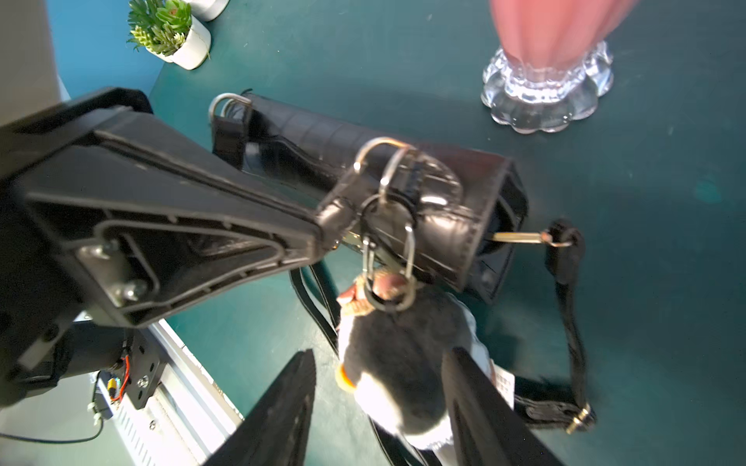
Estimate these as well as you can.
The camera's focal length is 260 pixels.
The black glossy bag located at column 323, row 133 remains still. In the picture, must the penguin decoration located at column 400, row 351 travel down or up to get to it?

Up

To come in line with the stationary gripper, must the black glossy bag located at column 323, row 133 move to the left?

No

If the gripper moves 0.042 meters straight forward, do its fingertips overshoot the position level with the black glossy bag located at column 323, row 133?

No

